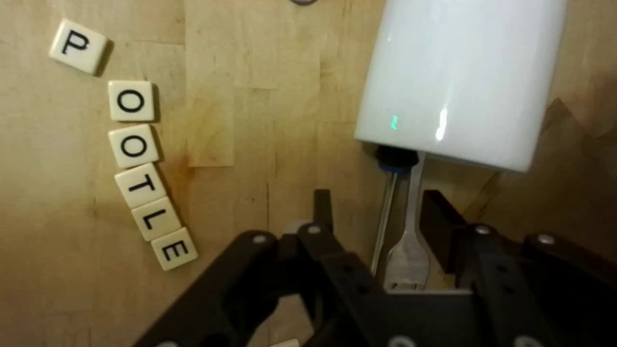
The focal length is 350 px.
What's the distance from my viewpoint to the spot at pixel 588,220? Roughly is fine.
About 10in
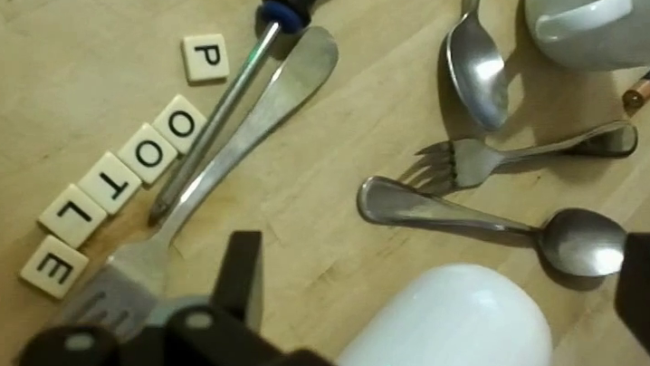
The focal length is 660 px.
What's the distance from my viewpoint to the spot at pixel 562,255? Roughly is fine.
About 15in
